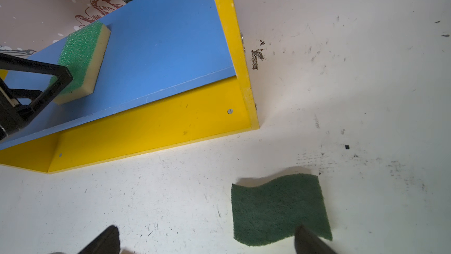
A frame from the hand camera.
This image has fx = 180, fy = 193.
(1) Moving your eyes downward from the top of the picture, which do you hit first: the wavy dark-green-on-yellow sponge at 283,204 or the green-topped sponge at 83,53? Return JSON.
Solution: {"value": "the green-topped sponge"}
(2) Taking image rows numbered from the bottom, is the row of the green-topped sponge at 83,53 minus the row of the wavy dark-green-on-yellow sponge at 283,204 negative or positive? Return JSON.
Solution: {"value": "positive"}
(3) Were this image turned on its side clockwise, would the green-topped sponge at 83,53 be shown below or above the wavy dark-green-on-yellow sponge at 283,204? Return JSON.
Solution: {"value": "above"}
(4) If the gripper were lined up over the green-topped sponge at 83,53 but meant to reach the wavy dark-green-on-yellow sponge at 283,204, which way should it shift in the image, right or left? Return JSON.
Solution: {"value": "right"}
